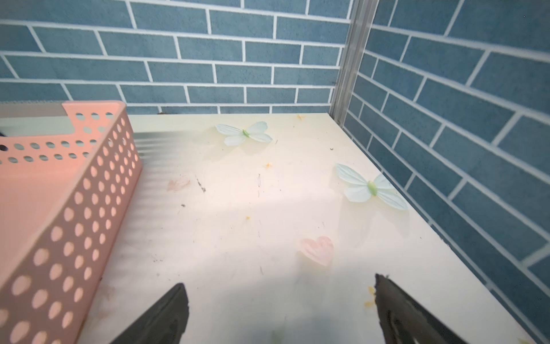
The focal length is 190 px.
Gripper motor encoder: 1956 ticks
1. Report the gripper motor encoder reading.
The gripper motor encoder reads 1956 ticks.
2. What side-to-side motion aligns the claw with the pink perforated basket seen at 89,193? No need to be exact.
Left by 0.16 m
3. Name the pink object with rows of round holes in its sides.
A plastic basket
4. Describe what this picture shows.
A pale tabletop with dragonfly-like shapes and a faint pink heart on it sits beside blue brick-patterned walls, with a pink perforated container on the left and dark gripper fingers at the bottom.
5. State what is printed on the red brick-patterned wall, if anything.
The brick pattern is blue, not red
